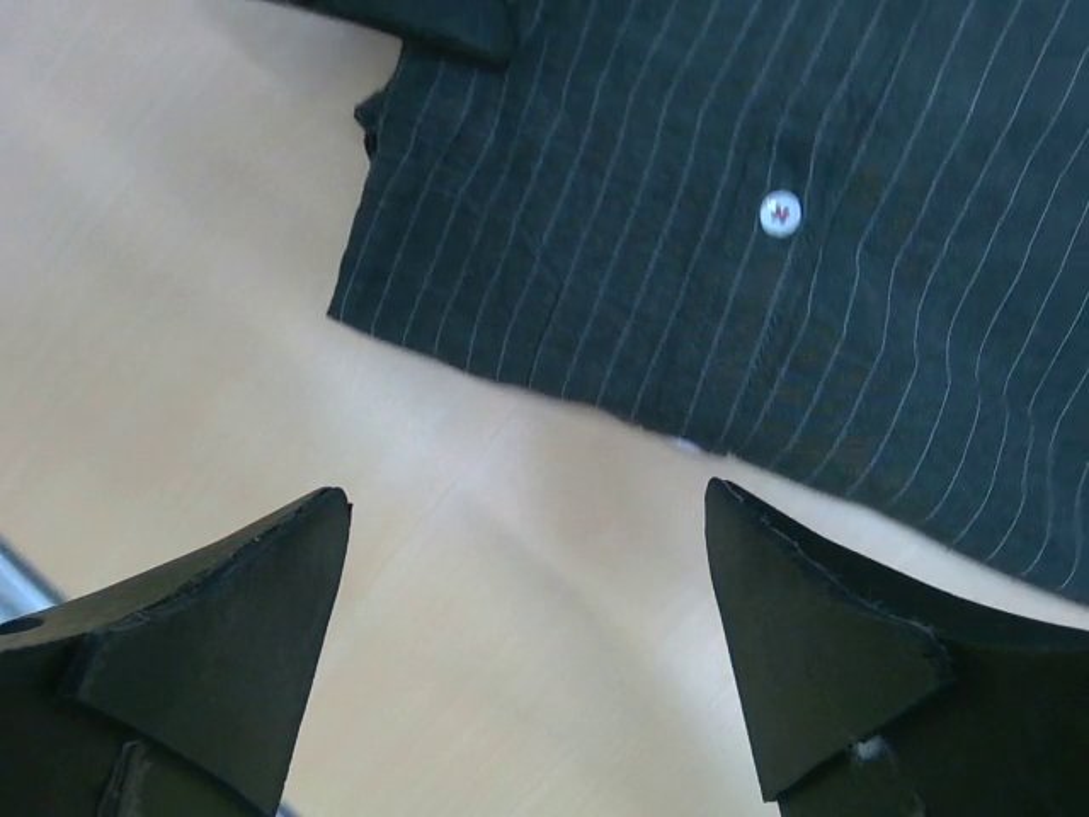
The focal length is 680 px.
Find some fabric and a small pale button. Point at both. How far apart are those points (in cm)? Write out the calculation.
Fabric: at (557, 239), depth ~ 20.8 cm
Small pale button: at (780, 211), depth ~ 19.5 cm
Gap in the image plane ~ 6.5 cm
Depth gap = 20.8 - 19.5 = 1.3 cm
Straight-line distance = sqrt(gap in the image plane**2 + depth gap**2) = sqrt(6.5**2 + 1.3**2) = 6.6 cm
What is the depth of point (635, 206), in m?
0.200
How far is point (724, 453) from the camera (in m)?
0.221
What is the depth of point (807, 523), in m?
0.235
